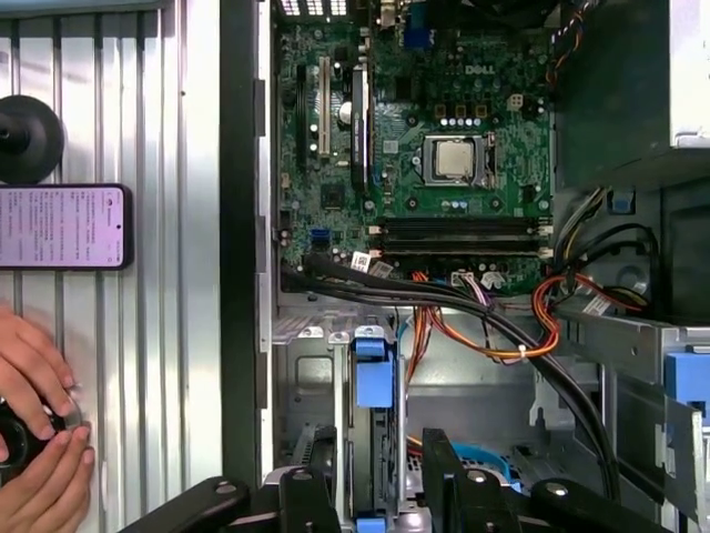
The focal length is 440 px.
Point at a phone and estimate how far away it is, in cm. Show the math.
Position in the image: (56, 227)
Edge pixels: (66, 184), (66, 269)
Size in the image = 269 − 184 = 85 px
Real size ≈ 7.7 cm
Distance from the camera = focal length × real size / size in the image = 440 × 7.7 / 85 = 39.9 cm
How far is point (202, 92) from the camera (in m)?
0.410
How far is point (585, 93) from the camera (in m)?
0.349
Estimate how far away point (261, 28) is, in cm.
24.3
